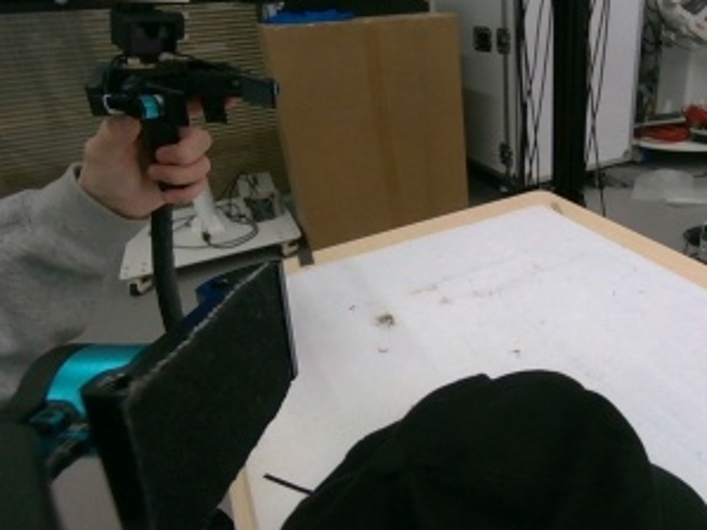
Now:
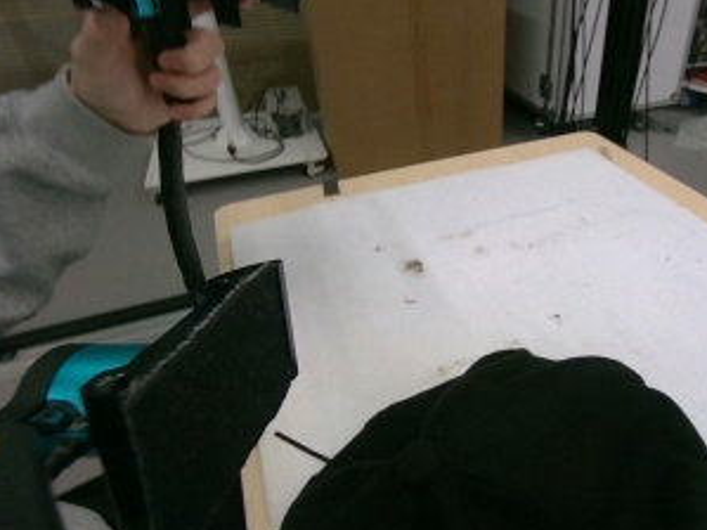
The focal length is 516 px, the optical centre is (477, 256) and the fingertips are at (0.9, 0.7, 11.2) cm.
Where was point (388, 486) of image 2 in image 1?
[366, 480]
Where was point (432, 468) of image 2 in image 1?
[401, 462]
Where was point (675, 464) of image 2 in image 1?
[611, 450]
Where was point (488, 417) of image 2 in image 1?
[447, 420]
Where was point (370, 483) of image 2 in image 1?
[351, 484]
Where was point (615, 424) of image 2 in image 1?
[557, 419]
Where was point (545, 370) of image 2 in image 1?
[495, 382]
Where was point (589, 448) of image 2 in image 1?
[536, 439]
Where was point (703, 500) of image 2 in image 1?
[631, 474]
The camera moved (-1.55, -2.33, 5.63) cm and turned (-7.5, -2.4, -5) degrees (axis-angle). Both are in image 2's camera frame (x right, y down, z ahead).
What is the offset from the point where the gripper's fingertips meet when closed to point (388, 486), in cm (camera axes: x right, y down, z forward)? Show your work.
Match in image 1: (366, 480)
Lens distortion: small
Corrected for the turn = (366, 480) rotated by (7.5, 2.4, 5) degrees = (378, 393)
Shift in y = 393 − 486 = -93 px
Pixels from centre = 393 − 256 = 137 px
Depth = (focal length × move down − pixels from centre × move ahead) ÷ shift = (516 × (-2.33) − 137 × 5.63) ÷ (-93) = (-1202.28 − 771.31) ÷ (-93) = -1973.59 ÷ (-93) = 21.2 cm
Right of the camera = (x − centre x) × depth ÷ focal length = (388 − 477) × 21.2 ÷ 516 = -3.7 cm
Down from the camera = (y − centre y) × depth ÷ focal length = (486 − 256) × 21.2 ÷ 516 = 9.4 cm
From the fingertips = (right, down, depth) − fingertips = (-3.7, 9.4, 21.2) − (0.9, 0.7, 11.2) = (-4.6, 8.7, 10.0) cm
Between the fingers? no
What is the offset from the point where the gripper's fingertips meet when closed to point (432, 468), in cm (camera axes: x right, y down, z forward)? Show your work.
Match in image 1: (401, 462)
Lens distortion: small
Corrected for the turn = (401, 462) rotated by (7.5, 2.4, 5) degrees = (412, 380)
Shift in y = 380 − 468 = -88 px
Pixels from centre = 380 − 256 = 124 px
Depth = (focal length × move down − pixels from centre × move ahead) ÷ shift = (516 × (-2.33) − 124 × 5.63) ÷ (-88) = (-1202.28 − 698.12) ÷ (-88) = -1900.4 ÷ (-88) = 21.6 cm
Right of the camera = (x − centre x) × depth ÷ focal length = (432 − 477) × 21.6 ÷ 516 = -1.9 cm
Down from the camera = (y − centre y) × depth ÷ focal length = (468 − 256) × 21.6 ÷ 516 = 8.9 cm
From the fingertips = (right, down, depth) − fingertips = (-1.9, 8.9, 21.6) − (0.9, 0.7, 11.2) = (-2.8, 8.2, 10.4) cm
Between the fingers? no
